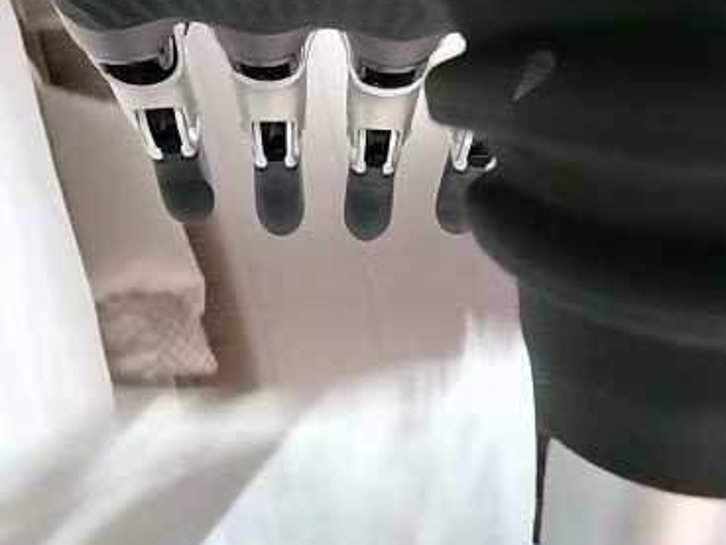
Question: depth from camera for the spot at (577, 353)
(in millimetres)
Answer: 84

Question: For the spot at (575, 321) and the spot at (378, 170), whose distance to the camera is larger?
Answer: spot at (378, 170)

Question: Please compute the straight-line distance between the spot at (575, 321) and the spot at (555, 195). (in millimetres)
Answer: 19

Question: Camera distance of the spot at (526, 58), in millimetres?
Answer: 66

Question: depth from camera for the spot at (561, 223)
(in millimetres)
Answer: 72

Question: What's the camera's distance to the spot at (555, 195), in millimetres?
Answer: 71

